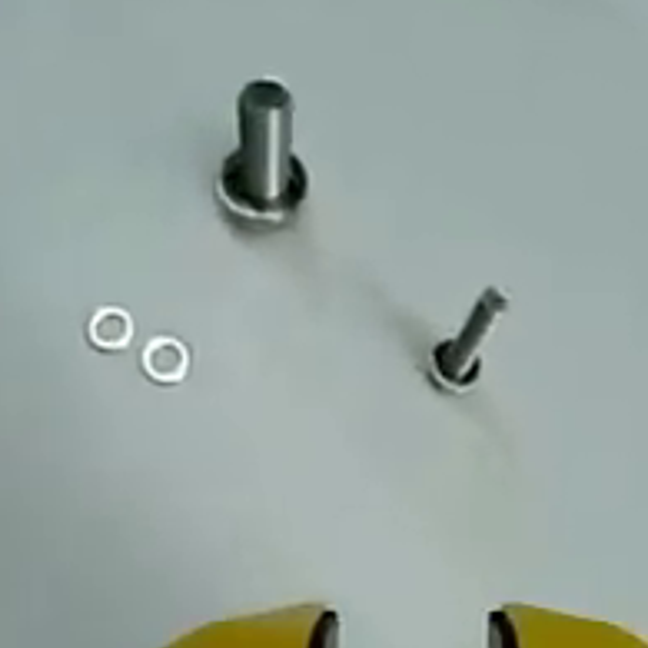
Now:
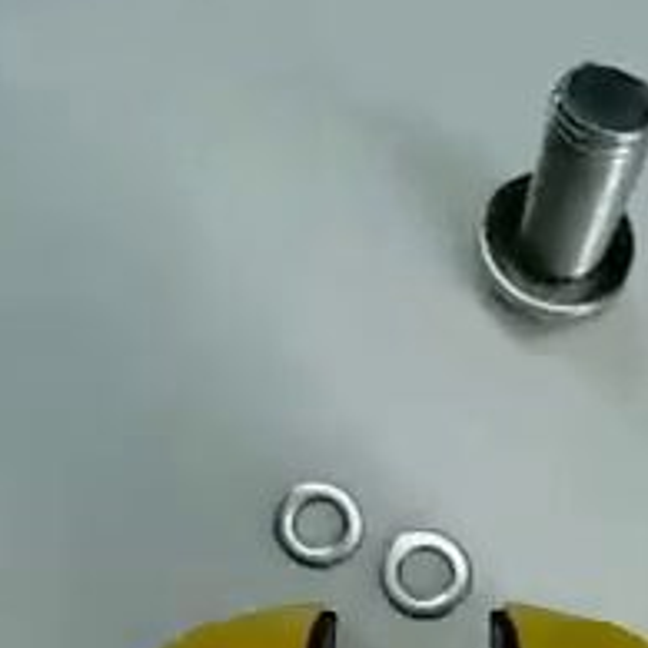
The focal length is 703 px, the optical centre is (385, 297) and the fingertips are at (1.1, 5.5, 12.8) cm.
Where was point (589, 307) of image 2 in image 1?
[280, 215]
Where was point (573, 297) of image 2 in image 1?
[271, 209]
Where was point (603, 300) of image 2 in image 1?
[289, 212]
